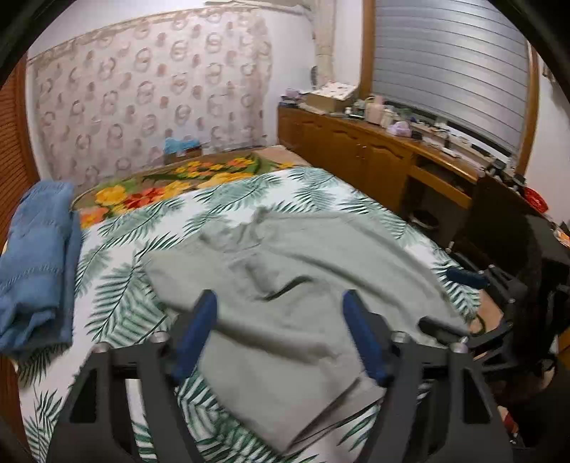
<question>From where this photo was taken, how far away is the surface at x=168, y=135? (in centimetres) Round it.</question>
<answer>Approximately 165 cm</answer>
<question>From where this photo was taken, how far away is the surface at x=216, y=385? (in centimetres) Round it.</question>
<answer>Approximately 15 cm</answer>
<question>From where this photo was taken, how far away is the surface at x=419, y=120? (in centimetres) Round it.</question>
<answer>Approximately 128 cm</answer>
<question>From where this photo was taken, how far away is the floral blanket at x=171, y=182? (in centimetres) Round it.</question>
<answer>Approximately 104 cm</answer>
